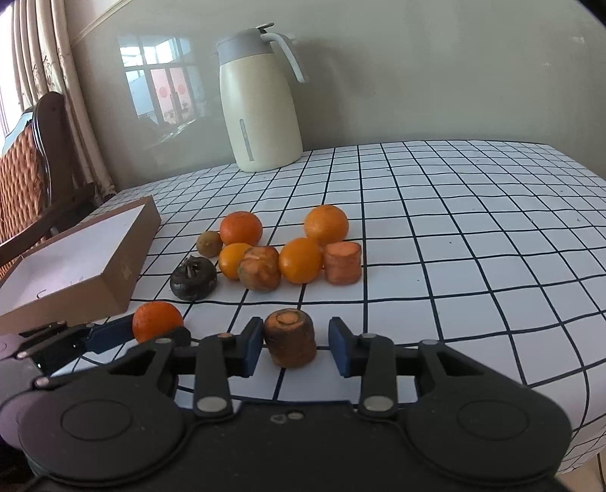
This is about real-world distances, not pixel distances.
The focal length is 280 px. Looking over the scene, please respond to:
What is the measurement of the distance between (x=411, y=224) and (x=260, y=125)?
1.061 ft

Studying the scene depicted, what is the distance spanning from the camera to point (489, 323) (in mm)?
147

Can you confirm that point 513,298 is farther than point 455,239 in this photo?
No

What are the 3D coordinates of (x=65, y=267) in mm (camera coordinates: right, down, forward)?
(-379, 17, 350)

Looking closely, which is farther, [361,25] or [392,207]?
[361,25]

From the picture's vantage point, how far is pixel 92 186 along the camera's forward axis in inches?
26.36

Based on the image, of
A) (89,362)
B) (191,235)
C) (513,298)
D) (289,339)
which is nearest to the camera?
(289,339)

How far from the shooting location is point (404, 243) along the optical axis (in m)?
0.239

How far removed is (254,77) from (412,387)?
0.486m

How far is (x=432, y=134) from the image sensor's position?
0.514 m

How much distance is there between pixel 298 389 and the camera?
145 millimetres

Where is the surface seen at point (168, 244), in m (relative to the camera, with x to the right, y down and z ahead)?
(-0.162, -0.016, 0.335)

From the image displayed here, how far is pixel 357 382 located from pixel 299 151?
0.456 metres

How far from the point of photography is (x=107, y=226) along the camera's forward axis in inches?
15.10

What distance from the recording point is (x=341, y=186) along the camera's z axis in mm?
373

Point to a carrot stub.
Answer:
[290,337]

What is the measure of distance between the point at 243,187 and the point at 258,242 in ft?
0.683

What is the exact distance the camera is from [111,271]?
22.5cm
